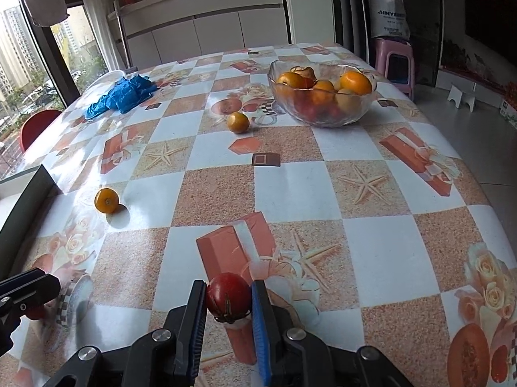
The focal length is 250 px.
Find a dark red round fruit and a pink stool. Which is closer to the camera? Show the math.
Dark red round fruit: at (227, 296), depth ≈ 10.5 cm
Pink stool: at (393, 62), depth ≈ 105.2 cm
Comparison: 10.5 < 105.2
Closer: dark red round fruit
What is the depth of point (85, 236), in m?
0.201
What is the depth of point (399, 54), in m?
0.988
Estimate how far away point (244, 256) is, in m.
0.160
